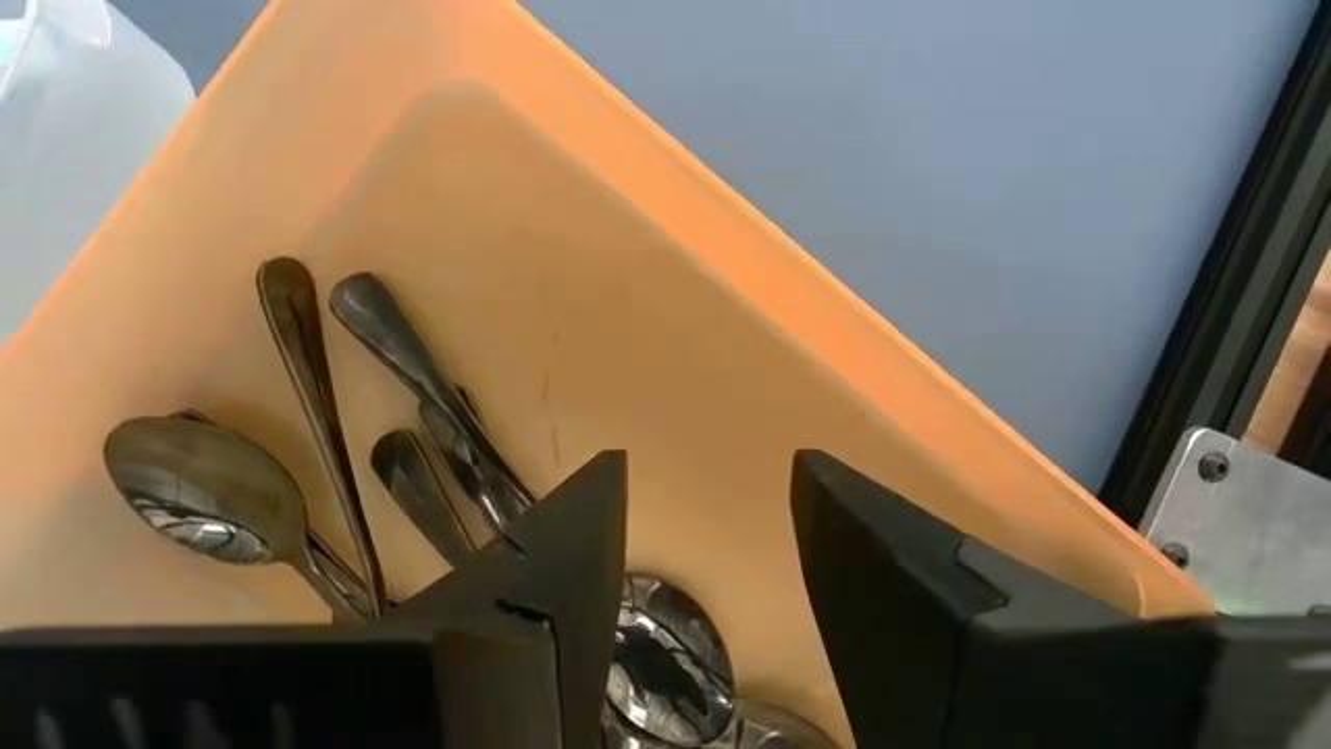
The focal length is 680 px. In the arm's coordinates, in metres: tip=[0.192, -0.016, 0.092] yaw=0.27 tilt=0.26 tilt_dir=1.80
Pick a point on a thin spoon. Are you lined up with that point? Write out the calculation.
Thin spoon: at (211, 489)
Spot straight below the gripper: (697, 403)
Error right in the image: about -0.133 m
Error up in the image: about -0.020 m
Image right, in the arm's axes = (cos(yaw), sin(yaw)) = (cos(0.27), sin(0.27)) = (0.964, 0.267)
Image up, in the arm's axes = (-sin(yaw), cos(yaw)) = (-0.267, 0.964)
Move = error right * image right + error up * image up = -0.133 * (0.964, 0.267) + (-0.020) * (-0.267, 0.964) = (-0.123, -0.055) m
New position = tip + move = (0.192, -0.016) + (-0.123, -0.055) = (0.069, -0.071) m
Length of the move = sqrt((-0.123)^2 + (-0.055)^2) = 0.135 m
Lined up (within 0.02 m)? 0.135 >= 0.02, so no
